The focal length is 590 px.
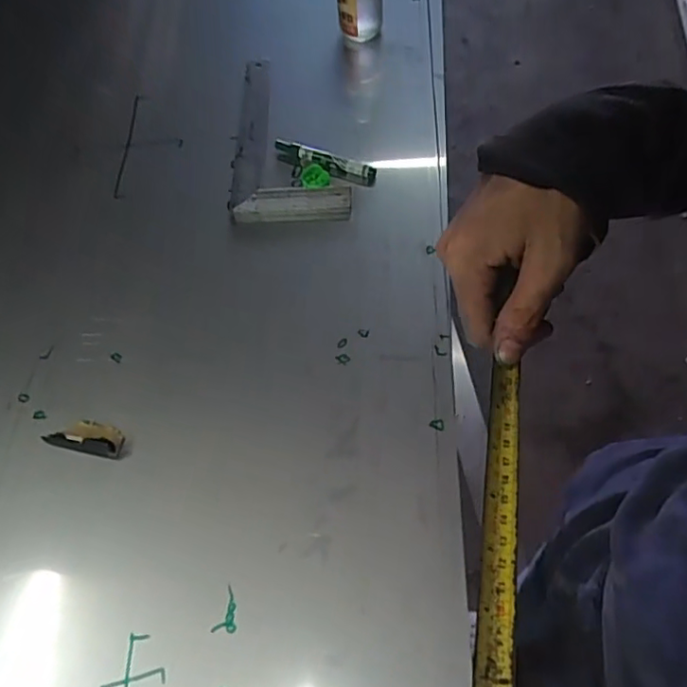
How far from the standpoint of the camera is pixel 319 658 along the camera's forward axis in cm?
52.3

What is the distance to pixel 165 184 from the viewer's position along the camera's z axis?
2.585ft

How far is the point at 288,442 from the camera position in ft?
2.036

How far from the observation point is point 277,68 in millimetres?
1327

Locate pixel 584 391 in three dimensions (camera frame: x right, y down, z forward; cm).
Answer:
(59.0, 11.7, 145.6)

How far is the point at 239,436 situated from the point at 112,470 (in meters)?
0.133

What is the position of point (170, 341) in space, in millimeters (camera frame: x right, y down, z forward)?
(-201, -3, 692)

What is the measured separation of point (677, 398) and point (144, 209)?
1.302m

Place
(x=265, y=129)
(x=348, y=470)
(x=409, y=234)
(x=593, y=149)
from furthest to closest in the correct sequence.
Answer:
(x=265, y=129) → (x=409, y=234) → (x=348, y=470) → (x=593, y=149)

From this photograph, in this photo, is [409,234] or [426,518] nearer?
[426,518]

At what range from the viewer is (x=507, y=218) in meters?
0.310

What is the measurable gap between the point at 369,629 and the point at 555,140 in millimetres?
440

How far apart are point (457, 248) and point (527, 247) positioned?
1.45 inches

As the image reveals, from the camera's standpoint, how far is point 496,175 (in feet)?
1.058

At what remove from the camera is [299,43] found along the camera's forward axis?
122.2cm

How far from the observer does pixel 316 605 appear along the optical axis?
0.548 meters

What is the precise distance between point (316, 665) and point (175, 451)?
0.246 metres

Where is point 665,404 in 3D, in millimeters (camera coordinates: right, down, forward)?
(783, 148, 1445)

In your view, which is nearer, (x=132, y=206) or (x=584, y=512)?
(x=584, y=512)

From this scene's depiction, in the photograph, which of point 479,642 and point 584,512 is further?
point 584,512

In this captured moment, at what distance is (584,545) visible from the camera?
50.8 cm

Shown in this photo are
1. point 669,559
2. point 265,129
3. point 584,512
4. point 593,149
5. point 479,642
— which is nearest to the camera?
point 479,642

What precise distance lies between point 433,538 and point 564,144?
1.289ft
